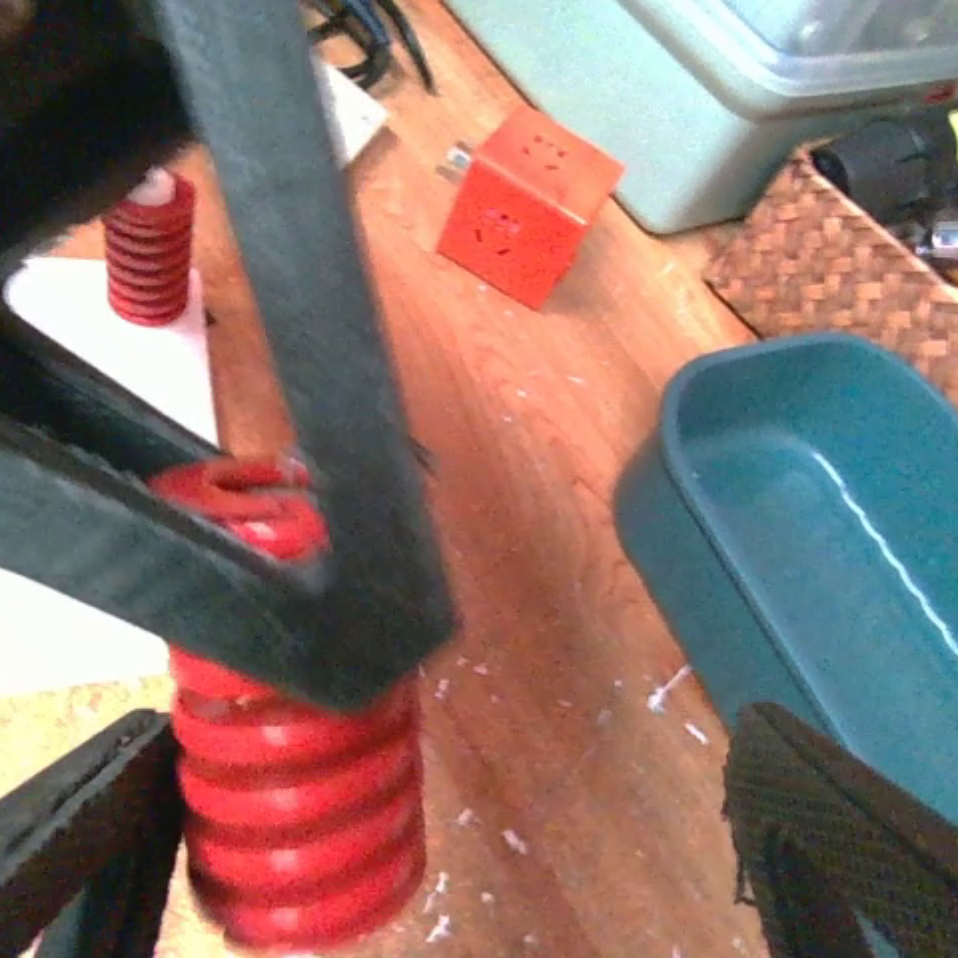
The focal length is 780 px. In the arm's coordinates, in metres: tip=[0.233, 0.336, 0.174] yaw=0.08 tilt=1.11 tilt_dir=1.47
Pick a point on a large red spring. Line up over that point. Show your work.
Large red spring: at (304, 793)
Where the gripper would land: (275, 893)
Offset right in the image ~ -0.019 m (measured in the arm's xy plane; from this camera angle, the point appears right of the landing spot)
Offset up in the image ~ -0.009 m (measured in the arm's xy plane; from this camera angle, the point appears above the landing spot)
Image right, in the arm's axes = (cos(yaw), sin(yaw)) = (cos(0.08), sin(0.08)) = (0.997, 0.080)
Image up, in the arm's axes = (-sin(yaw), cos(yaw)) = (-0.080, 0.997)
Move = offset right * image right + offset up * image up = -0.019 * (0.997, 0.080) + (-0.009) * (-0.080, 0.997) = (-0.018, -0.010) m
New position = tip + move = (0.233, 0.336) + (-0.018, -0.010) = (0.215, 0.326) m
Length of the move = sqrt((-0.018)**2 + (-0.010)**2) = 0.021 m
Lined up to begin with (within 0.02 m)? 0.021 >= 0.02, so no
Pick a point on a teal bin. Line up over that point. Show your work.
Teal bin: at (841, 557)
Where the gripper would land: (275, 893)
Offset right in the image ~ 0.235 m
Offset up in the image ~ 0.147 m
Image right, in the arm's axes = (cos(yaw), sin(yaw)) = (cos(0.08), sin(0.08)) = (0.997, 0.080)
Image up, in the arm's axes = (-sin(yaw), cos(yaw)) = (-0.080, 0.997)
Move = offset right * image right + offset up * image up = 0.235 * (0.997, 0.080) + 0.147 * (-0.080, 0.997) = (0.223, 0.165) m
New position = tip + move = (0.233, 0.336) + (0.223, 0.165) = (0.456, 0.501) m
Length of the move = sqrt(0.223**2 + 0.165**2) = 0.277 m
Lined up to begin with (within 0.02 m)? 0.277 >= 0.02, so no
